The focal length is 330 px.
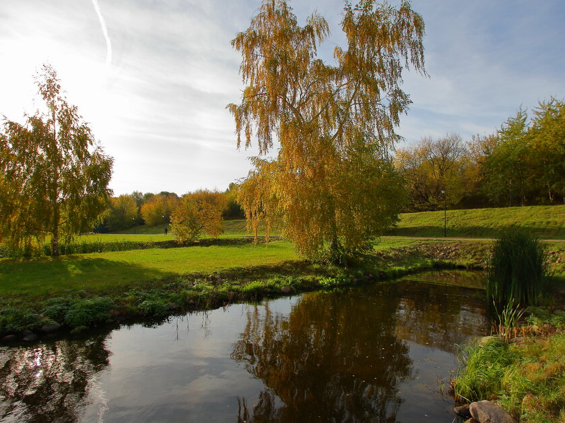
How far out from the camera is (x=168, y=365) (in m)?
7.25

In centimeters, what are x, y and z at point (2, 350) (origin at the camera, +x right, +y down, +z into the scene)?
(-667, 333, 795)

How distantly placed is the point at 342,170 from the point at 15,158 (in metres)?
17.9

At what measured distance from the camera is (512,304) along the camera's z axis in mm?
11161

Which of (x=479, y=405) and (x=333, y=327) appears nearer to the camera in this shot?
(x=479, y=405)

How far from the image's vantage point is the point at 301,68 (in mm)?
16978

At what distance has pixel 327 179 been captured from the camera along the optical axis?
15.8m

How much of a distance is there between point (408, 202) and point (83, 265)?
19.0m

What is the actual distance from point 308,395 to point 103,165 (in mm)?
21423

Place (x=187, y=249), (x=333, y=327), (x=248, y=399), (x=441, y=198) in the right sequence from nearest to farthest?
1. (x=248, y=399)
2. (x=333, y=327)
3. (x=187, y=249)
4. (x=441, y=198)

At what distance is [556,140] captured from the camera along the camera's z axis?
111ft

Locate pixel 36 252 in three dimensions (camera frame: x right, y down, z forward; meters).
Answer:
(-14.26, 2.42, 19.54)

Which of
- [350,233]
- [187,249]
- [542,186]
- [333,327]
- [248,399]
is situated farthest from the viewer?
[542,186]

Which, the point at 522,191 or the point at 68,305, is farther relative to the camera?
the point at 522,191

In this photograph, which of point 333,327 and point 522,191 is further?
point 522,191

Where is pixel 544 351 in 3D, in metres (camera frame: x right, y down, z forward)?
(5.05, 2.70, 6.13)

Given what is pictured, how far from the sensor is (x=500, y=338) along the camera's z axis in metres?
7.56

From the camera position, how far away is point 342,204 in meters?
15.7

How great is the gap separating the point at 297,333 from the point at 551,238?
2501 cm

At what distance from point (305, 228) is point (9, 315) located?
1097cm

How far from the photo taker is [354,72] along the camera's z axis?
54.4 ft

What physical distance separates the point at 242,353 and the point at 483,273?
17036mm

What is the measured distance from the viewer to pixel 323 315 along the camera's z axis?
11.0 meters
